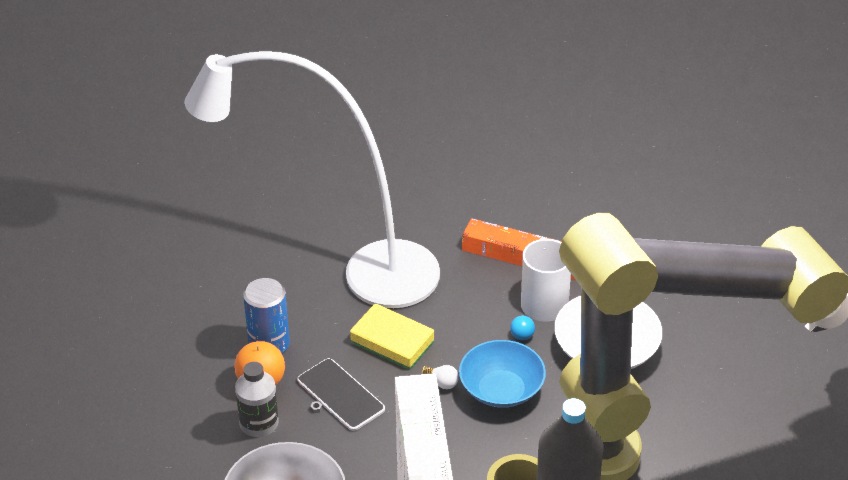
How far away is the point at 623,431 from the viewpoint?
257.6 cm

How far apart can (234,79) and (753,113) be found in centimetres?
97.6

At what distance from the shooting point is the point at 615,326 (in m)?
2.433

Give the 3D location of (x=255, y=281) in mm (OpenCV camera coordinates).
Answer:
(-266, 65, 2788)

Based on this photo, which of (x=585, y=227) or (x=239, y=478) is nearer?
(x=585, y=227)

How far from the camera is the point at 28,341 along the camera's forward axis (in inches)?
112.74

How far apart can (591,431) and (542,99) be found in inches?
42.26

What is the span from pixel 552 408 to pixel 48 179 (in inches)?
40.38

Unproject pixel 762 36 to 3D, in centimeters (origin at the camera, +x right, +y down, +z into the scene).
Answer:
(66.0, -39.7, 344.8)

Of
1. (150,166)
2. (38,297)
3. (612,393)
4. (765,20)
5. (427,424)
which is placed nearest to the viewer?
(427,424)

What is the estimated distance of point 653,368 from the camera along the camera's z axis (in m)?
2.813

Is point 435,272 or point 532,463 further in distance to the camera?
point 435,272

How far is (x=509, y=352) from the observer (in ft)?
9.205

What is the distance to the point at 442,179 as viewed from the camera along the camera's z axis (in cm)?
314.6

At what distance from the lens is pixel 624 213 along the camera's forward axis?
10.101 ft

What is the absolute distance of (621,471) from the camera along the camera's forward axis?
262.1cm

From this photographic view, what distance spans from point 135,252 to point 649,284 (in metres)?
1.018
